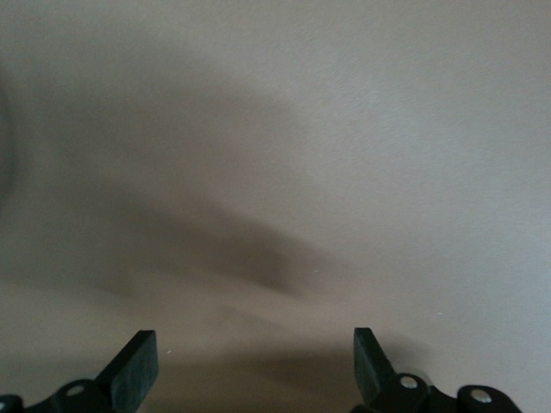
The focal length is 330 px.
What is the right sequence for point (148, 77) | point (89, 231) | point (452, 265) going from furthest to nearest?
point (452, 265) → point (89, 231) → point (148, 77)

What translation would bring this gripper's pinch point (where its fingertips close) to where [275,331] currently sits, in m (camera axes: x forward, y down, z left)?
(0.047, 0.015, -0.009)

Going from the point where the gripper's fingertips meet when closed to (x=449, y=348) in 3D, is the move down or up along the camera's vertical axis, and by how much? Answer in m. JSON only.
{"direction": "down", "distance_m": 0.032}

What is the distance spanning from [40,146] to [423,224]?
212mm

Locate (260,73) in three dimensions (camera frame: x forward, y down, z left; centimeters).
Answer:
(16.5, -6.8, 0.9)

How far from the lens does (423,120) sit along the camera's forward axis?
0.582 feet

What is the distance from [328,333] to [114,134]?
17.1 centimetres

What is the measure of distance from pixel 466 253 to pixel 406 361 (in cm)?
8.5

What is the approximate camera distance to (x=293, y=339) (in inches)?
8.41

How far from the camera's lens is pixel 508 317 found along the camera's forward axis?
220 millimetres

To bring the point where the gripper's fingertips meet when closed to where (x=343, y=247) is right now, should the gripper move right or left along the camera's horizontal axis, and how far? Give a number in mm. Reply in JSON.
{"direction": "right", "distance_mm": 49}

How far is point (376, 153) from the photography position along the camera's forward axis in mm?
181

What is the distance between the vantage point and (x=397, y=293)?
0.684ft

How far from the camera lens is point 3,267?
0.186m

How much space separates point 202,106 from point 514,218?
0.191 metres

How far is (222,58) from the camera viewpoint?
0.162 meters

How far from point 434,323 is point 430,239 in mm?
60

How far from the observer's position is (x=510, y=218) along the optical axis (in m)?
0.198

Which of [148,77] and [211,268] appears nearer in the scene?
[148,77]

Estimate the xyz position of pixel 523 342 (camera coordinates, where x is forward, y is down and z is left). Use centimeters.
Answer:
(22.8, 9.1, -16.9)

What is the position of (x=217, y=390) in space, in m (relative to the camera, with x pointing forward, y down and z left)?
(0.222, 0.121, 0.041)

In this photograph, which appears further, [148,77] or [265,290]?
[265,290]

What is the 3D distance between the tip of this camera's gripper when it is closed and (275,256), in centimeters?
4.8

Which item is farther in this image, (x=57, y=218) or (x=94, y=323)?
(x=94, y=323)

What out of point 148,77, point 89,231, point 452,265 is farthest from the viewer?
point 452,265

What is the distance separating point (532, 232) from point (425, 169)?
0.273ft

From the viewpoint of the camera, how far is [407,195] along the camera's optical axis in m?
0.190
